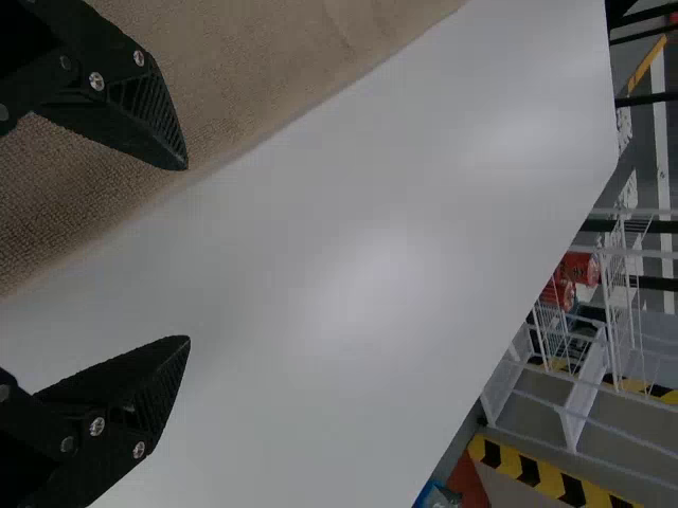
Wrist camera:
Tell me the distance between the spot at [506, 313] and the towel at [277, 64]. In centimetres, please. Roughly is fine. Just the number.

44

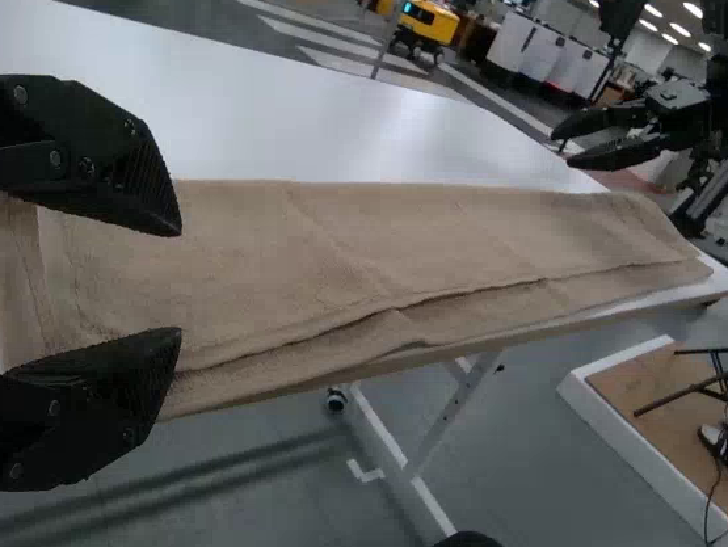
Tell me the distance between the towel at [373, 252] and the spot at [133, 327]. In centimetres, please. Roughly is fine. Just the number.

18

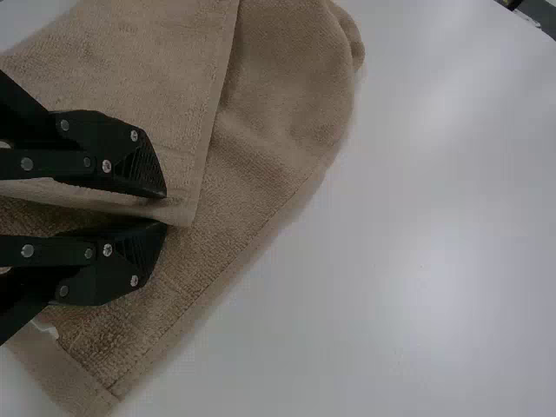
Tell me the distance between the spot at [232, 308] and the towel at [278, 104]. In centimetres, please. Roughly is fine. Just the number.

17

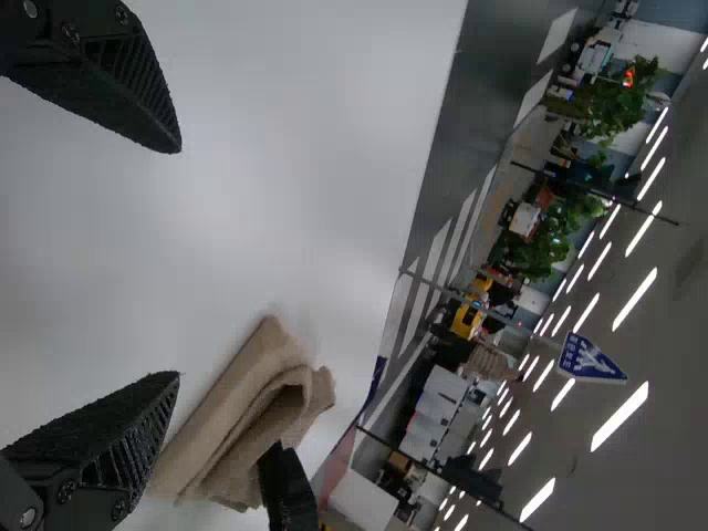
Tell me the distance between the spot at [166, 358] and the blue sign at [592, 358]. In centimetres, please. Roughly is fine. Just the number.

361

